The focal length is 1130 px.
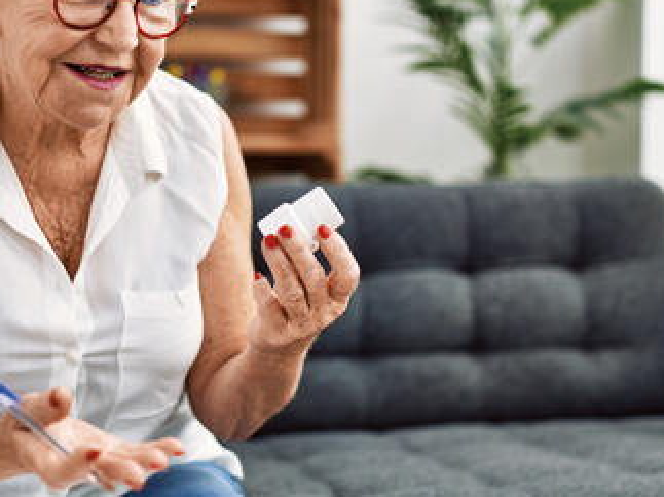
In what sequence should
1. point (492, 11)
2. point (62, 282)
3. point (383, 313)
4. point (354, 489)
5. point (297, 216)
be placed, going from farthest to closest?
point (492, 11) → point (383, 313) → point (354, 489) → point (62, 282) → point (297, 216)

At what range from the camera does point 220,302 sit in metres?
1.23

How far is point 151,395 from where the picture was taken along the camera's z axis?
1182 millimetres

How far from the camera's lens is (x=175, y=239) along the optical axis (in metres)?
1.20

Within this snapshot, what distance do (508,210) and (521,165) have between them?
942 mm

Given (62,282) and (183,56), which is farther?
(183,56)

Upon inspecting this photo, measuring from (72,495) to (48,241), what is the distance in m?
0.26

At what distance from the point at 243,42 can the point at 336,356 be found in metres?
1.06

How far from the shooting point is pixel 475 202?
6.62 feet

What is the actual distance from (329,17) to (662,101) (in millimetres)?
840

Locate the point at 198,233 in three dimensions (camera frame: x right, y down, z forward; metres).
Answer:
(-0.14, -0.02, 1.21)

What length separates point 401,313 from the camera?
190 cm

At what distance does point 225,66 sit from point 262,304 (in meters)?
1.77

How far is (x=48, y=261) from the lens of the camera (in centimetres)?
111

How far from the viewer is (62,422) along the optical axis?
2.54 feet

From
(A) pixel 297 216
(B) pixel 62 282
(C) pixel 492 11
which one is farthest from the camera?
(C) pixel 492 11

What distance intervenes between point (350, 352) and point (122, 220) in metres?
0.78

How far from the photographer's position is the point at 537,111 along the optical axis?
291 centimetres

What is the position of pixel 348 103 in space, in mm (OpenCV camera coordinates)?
(40, -359, 2795)

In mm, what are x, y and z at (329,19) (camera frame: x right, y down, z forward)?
(-5, -507, 2490)

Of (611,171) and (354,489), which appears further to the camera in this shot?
(611,171)

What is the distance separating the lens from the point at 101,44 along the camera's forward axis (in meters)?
1.03

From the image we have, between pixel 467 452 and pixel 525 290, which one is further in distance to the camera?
pixel 525 290
